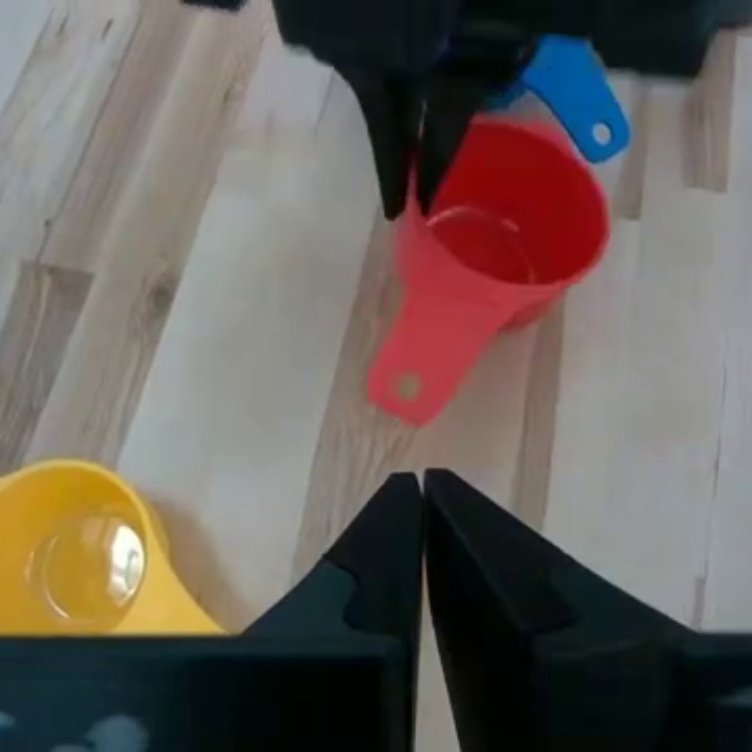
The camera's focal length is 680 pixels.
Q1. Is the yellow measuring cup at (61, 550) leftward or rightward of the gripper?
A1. left

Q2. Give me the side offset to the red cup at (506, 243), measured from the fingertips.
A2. right: 6.3 cm

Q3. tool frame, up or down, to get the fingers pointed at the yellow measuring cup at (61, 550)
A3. down

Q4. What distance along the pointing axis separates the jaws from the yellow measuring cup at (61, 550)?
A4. 15.7 cm

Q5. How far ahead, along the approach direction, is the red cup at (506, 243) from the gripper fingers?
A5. 24.2 cm

